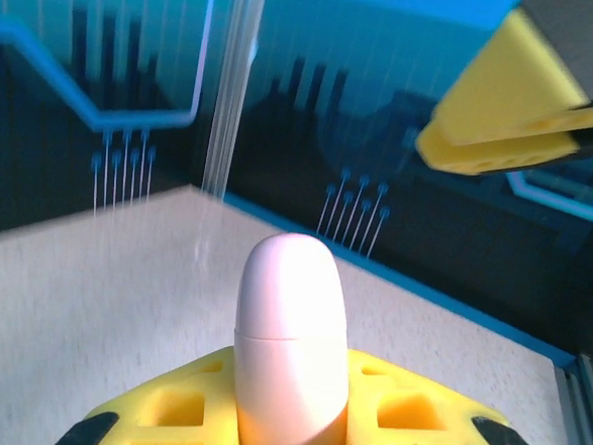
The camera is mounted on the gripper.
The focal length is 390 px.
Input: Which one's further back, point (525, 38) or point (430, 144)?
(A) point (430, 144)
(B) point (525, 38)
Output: (A)
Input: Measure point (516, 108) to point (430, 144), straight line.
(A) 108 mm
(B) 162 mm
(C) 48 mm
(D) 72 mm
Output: (C)
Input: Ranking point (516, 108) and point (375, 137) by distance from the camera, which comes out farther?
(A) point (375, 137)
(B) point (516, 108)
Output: (A)
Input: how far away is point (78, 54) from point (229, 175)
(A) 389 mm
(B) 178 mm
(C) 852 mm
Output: (A)
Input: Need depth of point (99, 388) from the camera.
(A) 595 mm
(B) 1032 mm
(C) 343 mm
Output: (C)
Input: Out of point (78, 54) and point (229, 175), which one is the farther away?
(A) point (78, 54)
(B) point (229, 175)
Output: (B)
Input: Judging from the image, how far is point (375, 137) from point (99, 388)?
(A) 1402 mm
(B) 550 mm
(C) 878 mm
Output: (B)
